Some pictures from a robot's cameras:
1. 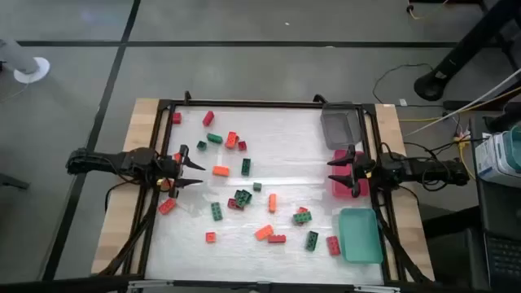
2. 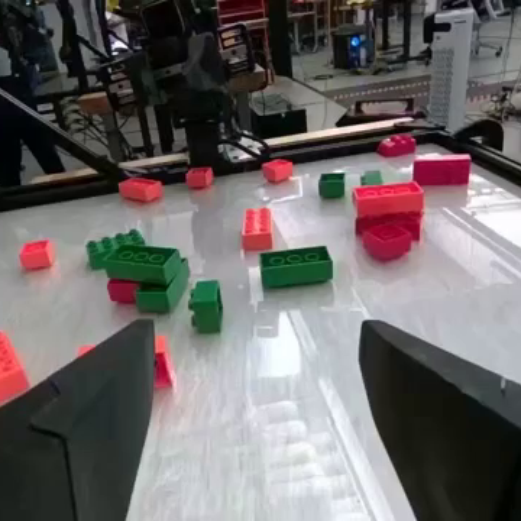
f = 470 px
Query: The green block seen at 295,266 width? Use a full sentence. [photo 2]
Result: The green block seen at 295,266 has a width of 34 mm.
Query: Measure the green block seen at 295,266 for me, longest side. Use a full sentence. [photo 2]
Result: The physical length of the green block seen at 295,266 comes to roughly 63 mm.
